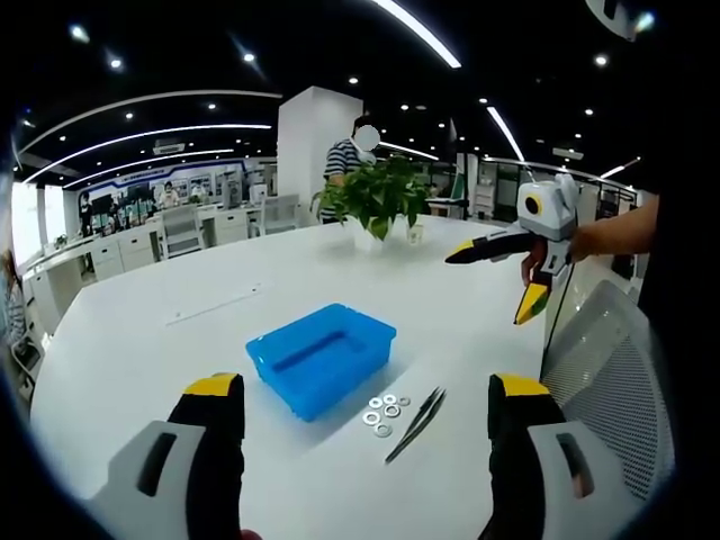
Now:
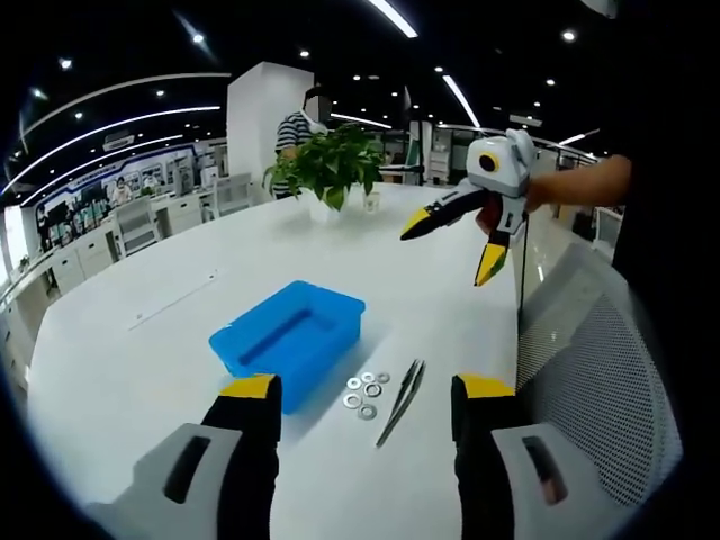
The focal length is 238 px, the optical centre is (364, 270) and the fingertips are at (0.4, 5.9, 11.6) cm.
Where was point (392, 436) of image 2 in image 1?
[403, 454]
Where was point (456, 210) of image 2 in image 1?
[501, 248]
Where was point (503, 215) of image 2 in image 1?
[547, 257]
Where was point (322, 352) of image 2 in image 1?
[350, 370]
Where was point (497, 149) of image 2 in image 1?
[542, 191]
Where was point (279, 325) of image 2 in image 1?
[313, 342]
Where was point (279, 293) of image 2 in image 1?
[317, 312]
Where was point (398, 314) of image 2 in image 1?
[428, 344]
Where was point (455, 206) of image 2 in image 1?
[500, 243]
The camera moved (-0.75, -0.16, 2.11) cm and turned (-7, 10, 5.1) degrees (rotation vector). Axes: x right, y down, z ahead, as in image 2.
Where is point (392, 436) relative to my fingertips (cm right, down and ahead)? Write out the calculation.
Same point in image 1: (403, 454)
Lens distortion: too large to triangulate
Depth by eye ≈ 18.6 cm
Right of the camera ≈ 2.6 cm
Down from the camera ≈ 15.9 cm
Offset = (right, down, depth) - fingertips = (2.6, 15.9, 18.6) - (0.4, 5.9, 11.6) = (2.2, 10.0, 7.0) cm
Between the fingers? no
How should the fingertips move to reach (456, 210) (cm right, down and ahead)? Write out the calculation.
Same point in image 1: (501, 248)
Lens distortion: too large to triangulate
Depth by eye ≈ 28.0 cm
Right of the camera ≈ 11.6 cm
Down from the camera ≈ -7.6 cm
Offset = (right, down, depth) - fingertips = (11.6, -7.6, 28.0) - (0.4, 5.9, 11.6) = (11.2, -13.5, 16.4) cm
Between the fingers? no
